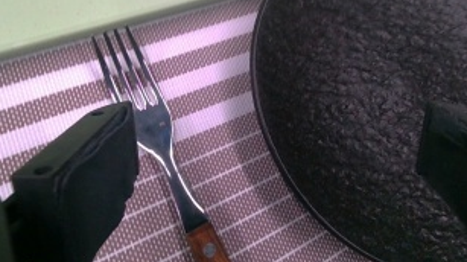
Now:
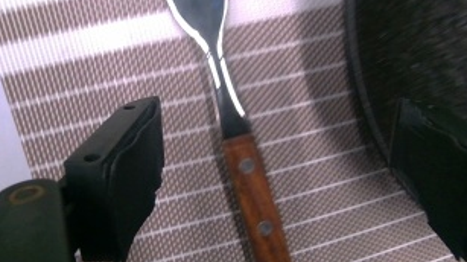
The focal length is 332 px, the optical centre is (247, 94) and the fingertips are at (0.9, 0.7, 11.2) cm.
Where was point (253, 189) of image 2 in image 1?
out of view
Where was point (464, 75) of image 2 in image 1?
[359, 141]
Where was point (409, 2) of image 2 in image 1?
[304, 98]
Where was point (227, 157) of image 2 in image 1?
[192, 247]
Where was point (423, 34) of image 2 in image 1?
[319, 118]
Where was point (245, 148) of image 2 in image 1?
[206, 235]
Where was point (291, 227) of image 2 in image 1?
out of view
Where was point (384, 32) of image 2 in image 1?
[290, 122]
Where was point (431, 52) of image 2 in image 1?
[329, 130]
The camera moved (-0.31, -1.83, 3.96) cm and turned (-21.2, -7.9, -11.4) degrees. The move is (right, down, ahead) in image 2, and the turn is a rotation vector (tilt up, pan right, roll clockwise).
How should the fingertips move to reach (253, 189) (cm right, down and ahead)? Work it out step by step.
In image 1: out of view, so can't triangulate
Depth ≈ 13.5 cm
Right of the camera = (x − centre x) × depth / focal length = (253 − 247) × 13.5 / 332 = 0.2 cm
Down from the camera = (y − centre y) × depth / focal length = (189 − 94) × 13.5 / 332 = 3.9 cm
Offset = (right, down, depth) − fingertips = (0.2, 3.9, 13.5) − (0.9, 0.7, 11.2) = (-0.7, 3.2, 2.3) cm
Would the fingertips close on that exact spot? no
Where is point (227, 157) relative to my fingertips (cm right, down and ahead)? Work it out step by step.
In image 1: (192, 247)
Lens distortion: small
With the camera's turn undone = (192, 247) rotated by (21.2, 7.9, 11.4) degrees = (227, 106)
Disparity in y = 106 − 157 = -51 px
Pixels from centre = 106 − 94 = 12 px
Depth = (focal length × move down − pixels from centre × move ahead) / disparity = (332 × (-1.83) − 12 × 3.96) / (-51) = (-607.56 − 47.52) / (-51) = -655.08 / (-51) = 12.8 cm
Right of the camera = (x − centre x) × depth / focal length = (227 − 247) × 12.8 / 332 = -0.8 cm
Down from the camera = (y − centre y) × depth / focal length = (157 − 94) × 12.8 / 332 = 2.4 cm
Offset = (right, down, depth) − fingertips = (-0.8, 2.4, 12.8) − (0.9, 0.7, 11.2) = (-1.7, 1.7, 1.6) cm
Would the fingertips close on that exact spot? no
